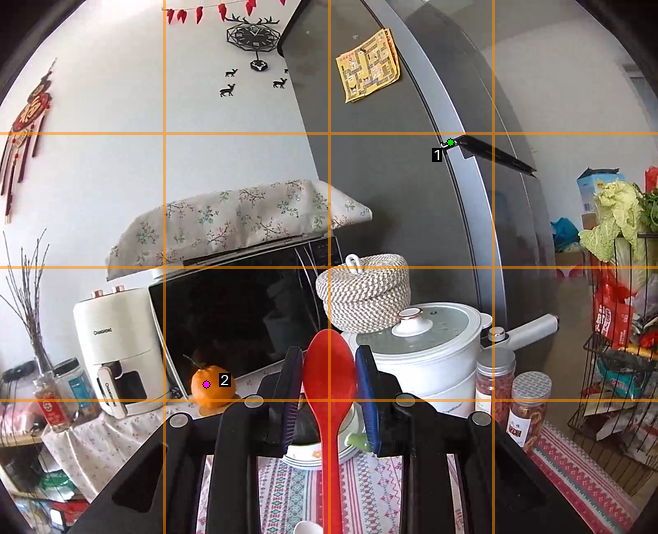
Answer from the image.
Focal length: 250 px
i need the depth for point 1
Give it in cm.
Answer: 44 cm
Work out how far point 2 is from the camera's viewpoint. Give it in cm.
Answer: 35 cm
